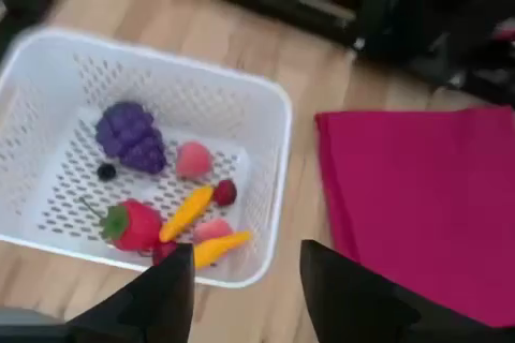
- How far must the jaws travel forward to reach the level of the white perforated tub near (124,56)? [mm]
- 172 mm
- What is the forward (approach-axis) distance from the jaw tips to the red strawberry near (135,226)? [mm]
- 135 mm
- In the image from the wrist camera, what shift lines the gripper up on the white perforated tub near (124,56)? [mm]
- left: 75 mm, up: 65 mm
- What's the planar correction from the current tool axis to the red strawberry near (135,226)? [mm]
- left: 68 mm, down: 52 mm
